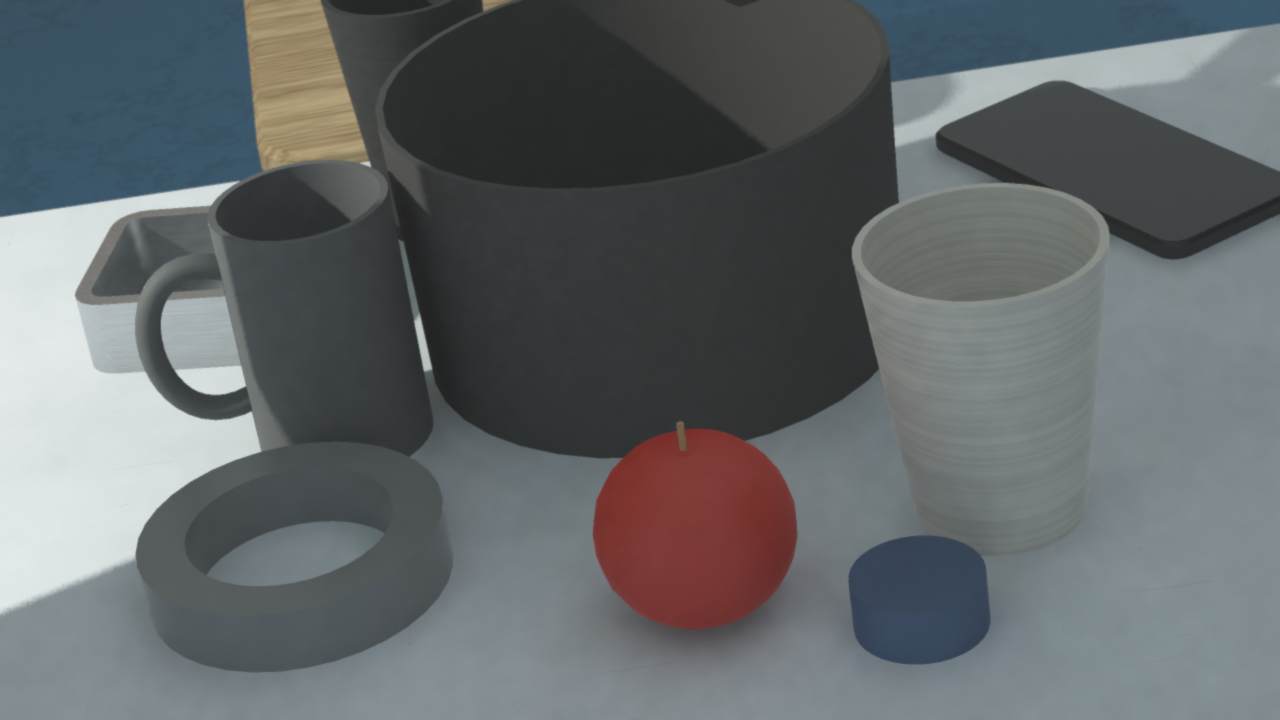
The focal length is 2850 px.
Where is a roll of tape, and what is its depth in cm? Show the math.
Location: (308, 606)
Edge pixels: (144, 591), (446, 522)
Span in the image = √((446 - 144)² + (591 - 522)²) = 310 px
Real span ≈ 10.8 cm
Depth = focal length · real span / span in the image = 2850 · 10.8 / 310 = 99.3 cm
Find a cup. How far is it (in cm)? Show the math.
Location: (989, 362)
Edge pixels: (956, 539), (986, 183)
Span in the image = √((986 - 956)² + (539 - 183)²) = 357 px
Real span ≈ 12.5 cm
Depth = focal length · real span / span in the image = 2850 · 12.5 / 357 = 99.8 cm
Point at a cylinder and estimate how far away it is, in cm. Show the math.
Location: (919, 599)
Edge pixels: (851, 605), (987, 594)
Span in the image = √((987 - 851)² + (605 - 594)²) = 136 px
Real span ≈ 4.5 cm
Depth = focal length · real span / span in the image = 2850 · 4.5 / 136 = 94.3 cm
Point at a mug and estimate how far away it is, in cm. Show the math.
Location: (304, 311)
Edge pixels: (138, 351), (409, 298)
Span in the image = √((409 - 138)² + (351 - 298)²) = 276 px
Real span ≈ 10.4 cm
Depth = focal length · real span / span in the image = 2850 · 10.4 / 276 = 107.4 cm
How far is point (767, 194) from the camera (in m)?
1.031
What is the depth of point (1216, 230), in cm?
115.6
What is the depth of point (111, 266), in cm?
121.0
